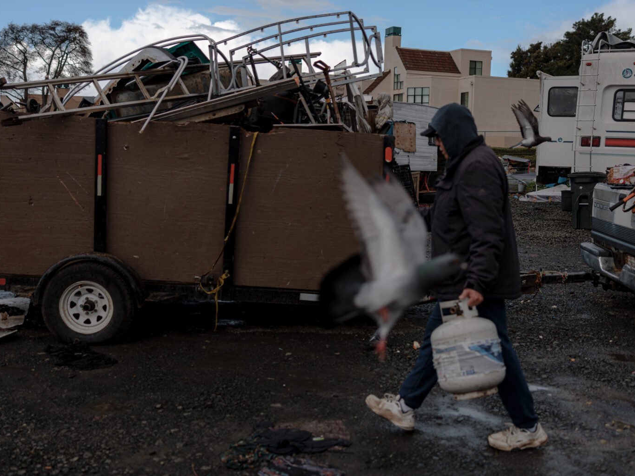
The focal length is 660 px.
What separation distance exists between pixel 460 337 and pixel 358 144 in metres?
2.49

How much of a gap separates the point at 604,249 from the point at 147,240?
4.71m

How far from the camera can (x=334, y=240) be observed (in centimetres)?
563

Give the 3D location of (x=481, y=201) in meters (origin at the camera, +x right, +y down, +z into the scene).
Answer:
(0.85, -0.19, 3.39)

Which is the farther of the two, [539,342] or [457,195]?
[539,342]

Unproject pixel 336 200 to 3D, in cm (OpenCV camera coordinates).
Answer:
(16, -31, 558)

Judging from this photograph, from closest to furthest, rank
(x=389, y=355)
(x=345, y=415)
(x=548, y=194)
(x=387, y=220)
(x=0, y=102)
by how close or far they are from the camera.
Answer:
(x=387, y=220)
(x=345, y=415)
(x=389, y=355)
(x=0, y=102)
(x=548, y=194)

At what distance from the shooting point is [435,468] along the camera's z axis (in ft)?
11.5

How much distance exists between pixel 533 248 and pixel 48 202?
319 inches

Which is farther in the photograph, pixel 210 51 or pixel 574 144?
pixel 574 144

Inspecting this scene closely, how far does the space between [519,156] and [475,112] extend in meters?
12.9

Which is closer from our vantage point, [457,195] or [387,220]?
[387,220]

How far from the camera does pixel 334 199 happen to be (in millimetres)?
5577

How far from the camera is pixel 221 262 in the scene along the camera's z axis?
565cm

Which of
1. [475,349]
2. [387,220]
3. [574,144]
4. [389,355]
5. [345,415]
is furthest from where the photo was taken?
[574,144]

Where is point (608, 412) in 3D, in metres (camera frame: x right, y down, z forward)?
(1.89, 1.14, 4.25)

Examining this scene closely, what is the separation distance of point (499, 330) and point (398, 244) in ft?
4.94

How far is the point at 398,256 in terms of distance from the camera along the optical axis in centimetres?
246

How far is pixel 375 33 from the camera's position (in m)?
6.73

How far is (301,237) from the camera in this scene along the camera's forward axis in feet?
18.5

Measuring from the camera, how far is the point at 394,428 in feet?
13.2

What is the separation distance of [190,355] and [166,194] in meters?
1.36

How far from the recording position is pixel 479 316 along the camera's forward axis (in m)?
3.63
